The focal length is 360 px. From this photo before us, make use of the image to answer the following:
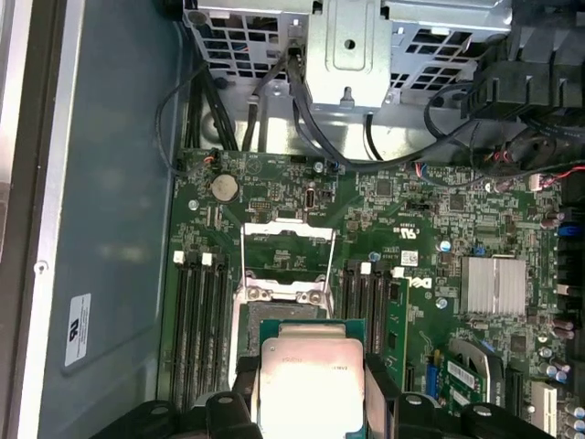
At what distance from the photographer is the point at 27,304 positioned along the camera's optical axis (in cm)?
12.6

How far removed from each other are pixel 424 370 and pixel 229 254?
172mm

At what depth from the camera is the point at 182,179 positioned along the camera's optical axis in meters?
0.281

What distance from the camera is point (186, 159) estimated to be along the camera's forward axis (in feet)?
0.924

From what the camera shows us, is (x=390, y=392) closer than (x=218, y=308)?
Yes

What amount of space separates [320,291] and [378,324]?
0.050m

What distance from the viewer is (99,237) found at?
0.178 metres

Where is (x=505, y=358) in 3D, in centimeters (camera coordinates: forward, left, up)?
(27.4, -16.5, -10.3)

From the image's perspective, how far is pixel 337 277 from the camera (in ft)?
0.906

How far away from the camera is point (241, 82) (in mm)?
302

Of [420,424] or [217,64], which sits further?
[217,64]

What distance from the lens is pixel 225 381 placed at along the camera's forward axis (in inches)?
10.59

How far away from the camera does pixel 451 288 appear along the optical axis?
27.8 centimetres

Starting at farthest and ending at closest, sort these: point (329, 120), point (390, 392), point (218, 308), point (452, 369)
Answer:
point (329, 120), point (218, 308), point (452, 369), point (390, 392)

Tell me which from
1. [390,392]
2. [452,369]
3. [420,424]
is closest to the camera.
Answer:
[420,424]

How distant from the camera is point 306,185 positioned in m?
0.282

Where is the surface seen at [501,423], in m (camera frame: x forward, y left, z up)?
(0.097, -0.057, -0.054)

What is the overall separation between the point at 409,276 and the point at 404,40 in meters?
0.165

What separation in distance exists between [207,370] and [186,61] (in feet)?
0.783

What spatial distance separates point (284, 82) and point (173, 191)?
12.6cm

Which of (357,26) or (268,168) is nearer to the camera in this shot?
(357,26)

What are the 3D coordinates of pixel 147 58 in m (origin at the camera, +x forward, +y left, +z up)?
(0.221, 0.088, 0.101)

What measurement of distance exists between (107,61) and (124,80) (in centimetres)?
2.1
